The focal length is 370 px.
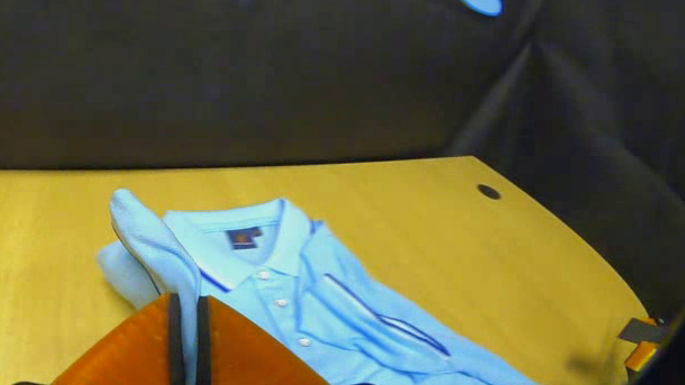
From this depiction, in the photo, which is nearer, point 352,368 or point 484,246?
point 352,368

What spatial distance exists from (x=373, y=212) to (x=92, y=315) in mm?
345

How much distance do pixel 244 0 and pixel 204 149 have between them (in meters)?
0.215

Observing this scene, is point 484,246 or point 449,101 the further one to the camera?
point 449,101

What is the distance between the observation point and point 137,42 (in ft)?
0.941

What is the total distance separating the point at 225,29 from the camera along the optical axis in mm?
335

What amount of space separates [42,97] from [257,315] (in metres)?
0.328

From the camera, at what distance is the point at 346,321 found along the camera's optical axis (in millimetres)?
285

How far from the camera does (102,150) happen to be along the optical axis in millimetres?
343

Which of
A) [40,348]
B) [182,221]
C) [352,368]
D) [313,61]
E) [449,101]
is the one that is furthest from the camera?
[449,101]

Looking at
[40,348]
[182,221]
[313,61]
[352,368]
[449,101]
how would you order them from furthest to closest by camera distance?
[449,101], [313,61], [182,221], [352,368], [40,348]

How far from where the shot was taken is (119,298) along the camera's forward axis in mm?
230

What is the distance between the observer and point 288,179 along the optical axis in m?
0.482

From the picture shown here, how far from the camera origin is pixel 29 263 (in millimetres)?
211

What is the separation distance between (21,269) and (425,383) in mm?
354

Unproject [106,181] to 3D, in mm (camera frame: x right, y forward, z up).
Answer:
(-268, 348, 11)

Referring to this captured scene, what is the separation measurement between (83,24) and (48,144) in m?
0.165

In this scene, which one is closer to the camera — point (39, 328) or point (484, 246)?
point (39, 328)

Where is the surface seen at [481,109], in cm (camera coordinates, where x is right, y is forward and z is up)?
(31.5, 72.5, 18.2)

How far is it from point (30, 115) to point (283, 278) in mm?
329

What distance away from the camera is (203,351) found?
9.4 cm

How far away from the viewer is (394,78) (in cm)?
52.8

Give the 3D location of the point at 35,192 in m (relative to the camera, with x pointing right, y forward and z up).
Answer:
(-0.322, 0.282, -0.009)
